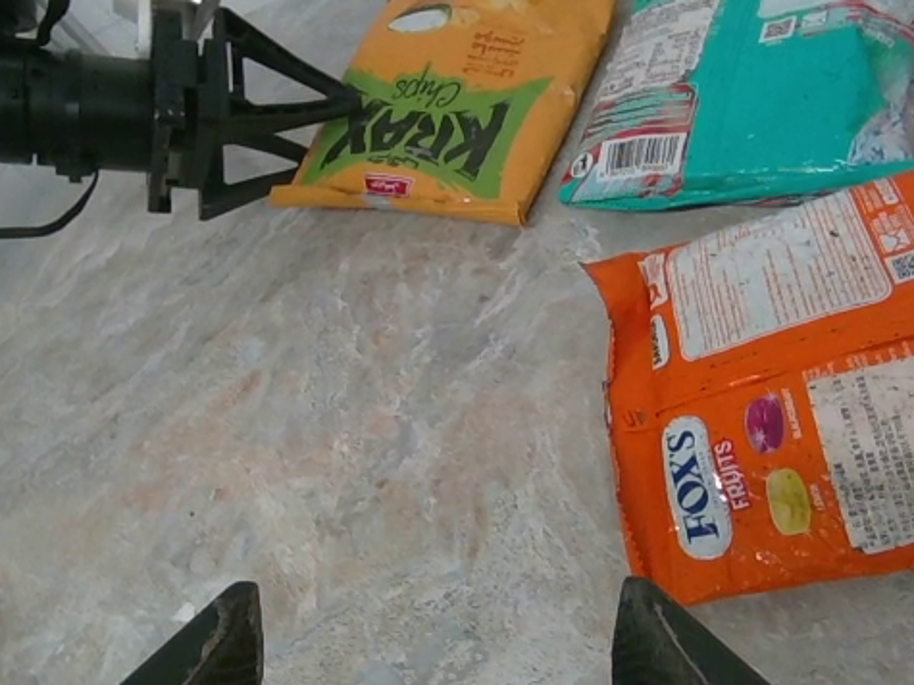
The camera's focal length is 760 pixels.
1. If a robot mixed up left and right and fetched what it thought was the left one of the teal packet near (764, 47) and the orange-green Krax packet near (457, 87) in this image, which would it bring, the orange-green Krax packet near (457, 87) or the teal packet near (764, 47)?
The teal packet.
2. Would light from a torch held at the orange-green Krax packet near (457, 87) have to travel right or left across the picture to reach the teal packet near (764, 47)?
Right.
